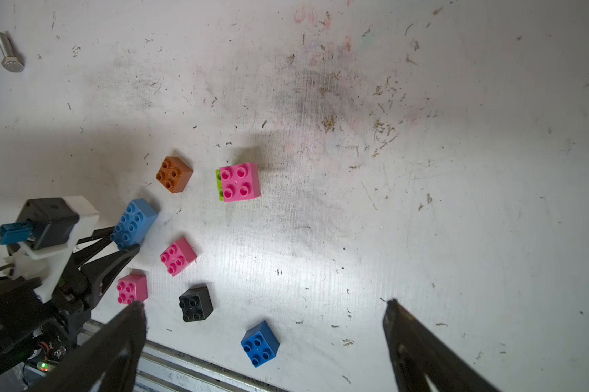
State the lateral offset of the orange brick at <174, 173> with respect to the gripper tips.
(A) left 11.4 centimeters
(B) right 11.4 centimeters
A
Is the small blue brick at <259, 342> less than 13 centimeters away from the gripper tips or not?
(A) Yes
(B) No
B
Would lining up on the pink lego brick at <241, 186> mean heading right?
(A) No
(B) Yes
A
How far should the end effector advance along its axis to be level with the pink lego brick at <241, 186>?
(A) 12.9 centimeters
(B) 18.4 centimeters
A
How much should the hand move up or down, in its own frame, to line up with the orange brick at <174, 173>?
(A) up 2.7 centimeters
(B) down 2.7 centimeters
B
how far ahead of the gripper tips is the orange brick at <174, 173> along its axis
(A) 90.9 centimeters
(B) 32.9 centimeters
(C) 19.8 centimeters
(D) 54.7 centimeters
C
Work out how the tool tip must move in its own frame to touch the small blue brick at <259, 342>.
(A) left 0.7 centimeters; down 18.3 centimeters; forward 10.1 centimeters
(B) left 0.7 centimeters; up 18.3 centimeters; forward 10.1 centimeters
A
